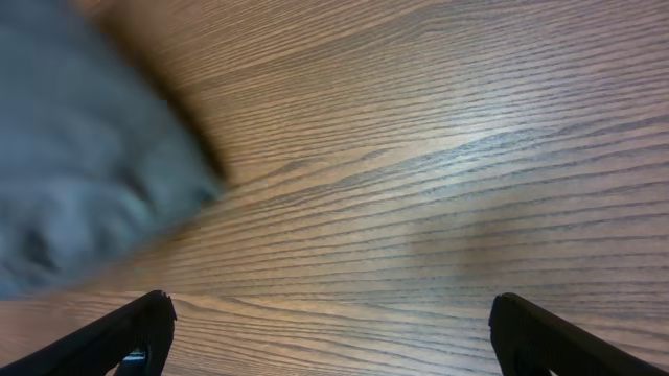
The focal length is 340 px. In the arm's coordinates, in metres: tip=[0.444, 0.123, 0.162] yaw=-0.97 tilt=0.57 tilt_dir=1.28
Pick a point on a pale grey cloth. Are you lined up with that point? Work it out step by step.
Pale grey cloth: pixel (108, 178)
Going straight down, the gripper lands at: (417, 235)
Gap right in the picture ≈ -0.254 m
Gap up in the picture ≈ 0.042 m
Picture right, in the arm's axes = (cos(yaw), sin(yaw)) = (cos(-0.97), sin(-0.97)) = (0.565, -0.825)
Picture up, in the arm's axes = (-sin(yaw), cos(yaw)) = (0.825, 0.565)
Move = gap right · picture right + gap up · picture up = -0.254 · (0.565, -0.825) + 0.042 · (0.825, 0.565) = (-0.109, 0.233) m
Target = tip + move = (0.444, 0.123) + (-0.109, 0.233) = (0.335, 0.356) m
Length of the move = √((-0.109)² + 0.233²) = 0.257 m
Lined up (within 0.02 m)? 0.257 ≥ 0.02, so no
